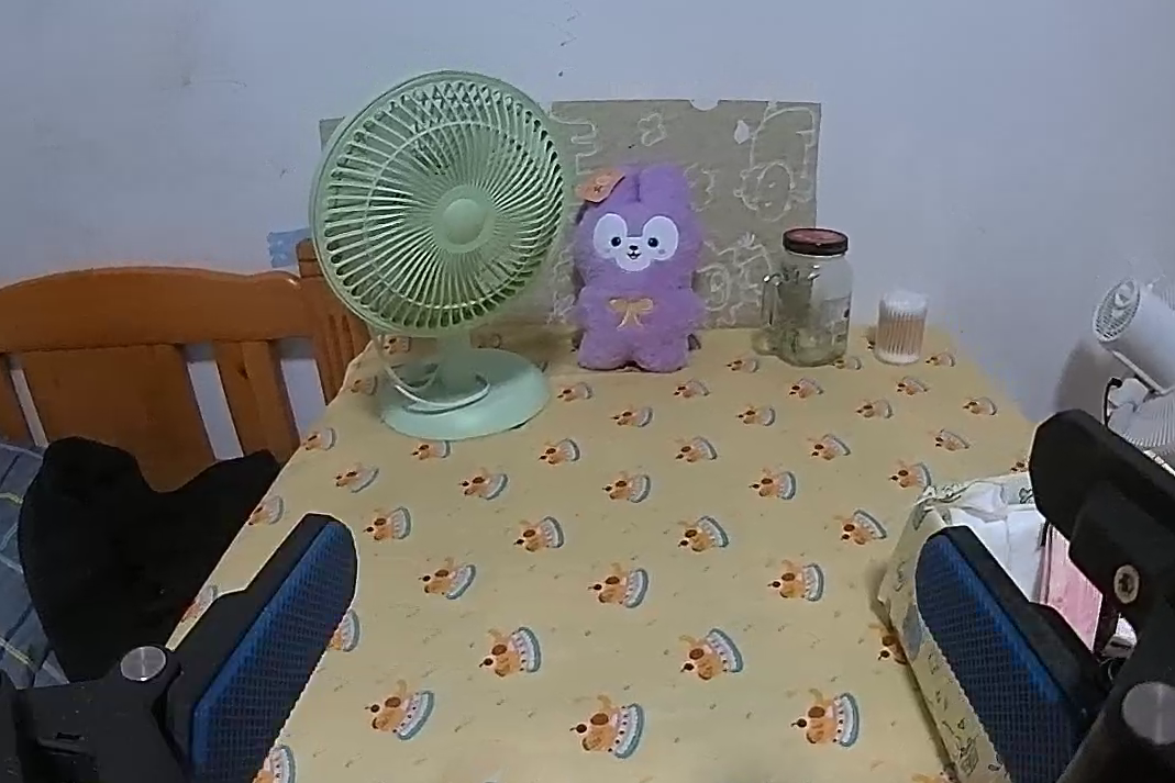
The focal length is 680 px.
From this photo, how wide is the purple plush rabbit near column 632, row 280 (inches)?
5.2 in
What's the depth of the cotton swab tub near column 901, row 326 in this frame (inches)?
28.4 in
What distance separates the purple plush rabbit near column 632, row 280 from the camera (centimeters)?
70.8 cm
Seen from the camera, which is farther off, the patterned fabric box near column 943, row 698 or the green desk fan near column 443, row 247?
the green desk fan
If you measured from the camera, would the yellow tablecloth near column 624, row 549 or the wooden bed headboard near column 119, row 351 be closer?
the yellow tablecloth
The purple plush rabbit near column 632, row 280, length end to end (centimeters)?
22.7 cm
